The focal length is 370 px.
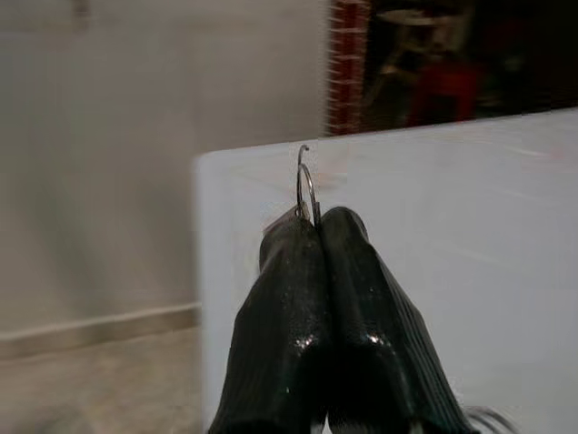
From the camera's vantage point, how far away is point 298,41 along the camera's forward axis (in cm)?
76.7

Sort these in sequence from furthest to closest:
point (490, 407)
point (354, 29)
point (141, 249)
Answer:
point (141, 249), point (354, 29), point (490, 407)

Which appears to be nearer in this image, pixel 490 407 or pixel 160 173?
pixel 490 407

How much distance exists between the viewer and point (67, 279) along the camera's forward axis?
922 mm

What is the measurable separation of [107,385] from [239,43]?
2.909ft

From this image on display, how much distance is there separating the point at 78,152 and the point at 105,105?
12.0cm

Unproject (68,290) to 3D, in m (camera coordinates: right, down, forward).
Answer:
(-0.564, 0.188, 0.942)

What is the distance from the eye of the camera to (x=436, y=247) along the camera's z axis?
27.6 centimetres

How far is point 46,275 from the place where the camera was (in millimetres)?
903

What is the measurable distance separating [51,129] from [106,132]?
11.2 centimetres

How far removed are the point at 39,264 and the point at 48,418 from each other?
0.361 m

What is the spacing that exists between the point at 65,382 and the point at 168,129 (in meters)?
0.709

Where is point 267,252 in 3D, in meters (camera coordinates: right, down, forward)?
(-0.005, 0.007, 0.079)

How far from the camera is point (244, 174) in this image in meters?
0.377

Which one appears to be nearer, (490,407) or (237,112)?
(490,407)

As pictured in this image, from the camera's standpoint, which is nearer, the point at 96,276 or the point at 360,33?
the point at 360,33

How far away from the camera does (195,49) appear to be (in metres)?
0.752

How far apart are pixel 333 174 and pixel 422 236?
0.116 metres

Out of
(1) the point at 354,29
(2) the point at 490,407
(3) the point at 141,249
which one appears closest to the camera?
(2) the point at 490,407

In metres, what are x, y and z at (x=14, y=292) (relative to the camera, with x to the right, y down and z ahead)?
(-0.681, 0.187, 0.912)

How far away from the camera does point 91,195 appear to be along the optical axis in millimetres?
827

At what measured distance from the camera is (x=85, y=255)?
894mm

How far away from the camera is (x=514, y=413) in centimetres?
17.1
